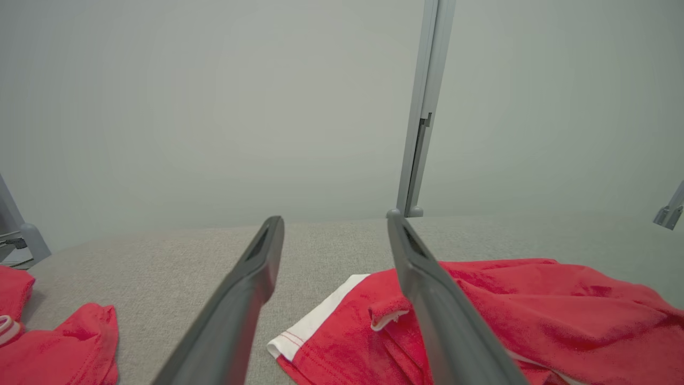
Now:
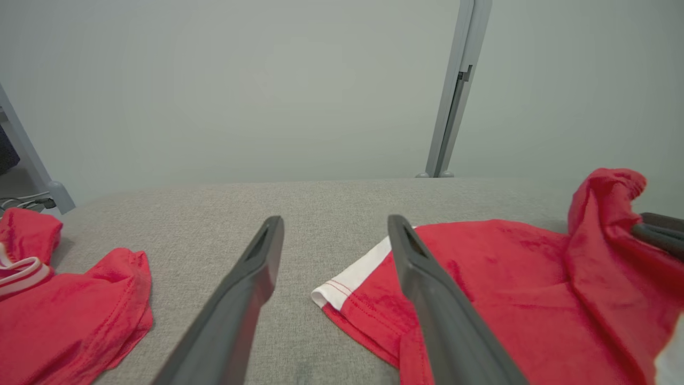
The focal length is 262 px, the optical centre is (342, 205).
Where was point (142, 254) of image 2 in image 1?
[111, 309]
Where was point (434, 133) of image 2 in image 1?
[402, 172]
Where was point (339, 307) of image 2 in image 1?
[291, 358]
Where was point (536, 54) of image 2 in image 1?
[488, 102]
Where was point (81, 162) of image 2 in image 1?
[56, 205]
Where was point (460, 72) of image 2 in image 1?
[422, 119]
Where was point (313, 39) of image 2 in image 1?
[286, 92]
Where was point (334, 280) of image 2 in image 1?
[289, 331]
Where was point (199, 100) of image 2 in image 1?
[177, 146]
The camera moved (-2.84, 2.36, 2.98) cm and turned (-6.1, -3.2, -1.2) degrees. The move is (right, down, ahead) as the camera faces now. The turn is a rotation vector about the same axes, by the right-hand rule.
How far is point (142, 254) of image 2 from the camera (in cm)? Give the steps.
Same point in image 1: (111, 309)
Lens distortion: too large to triangulate
Estimated depth: about 23.5 cm
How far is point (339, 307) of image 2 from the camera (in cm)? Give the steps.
Same point in image 1: (291, 358)
Lens distortion: small
With the camera's turn undone = (291, 358) rotated by (6.1, 3.2, 1.2) degrees = (306, 321)
Disparity in x = 306 - 339 = -33 px
Pixels from centre = 306 - 342 = -36 px
Depth = (focal length * move right - pixels from centre * move ahead) / disparity = (262 * (-2.84) - (-36) * 2.98) / (-33) = (-744.08 - (-107.28)) / (-33) = -636.8 / (-33) = 19.3 cm
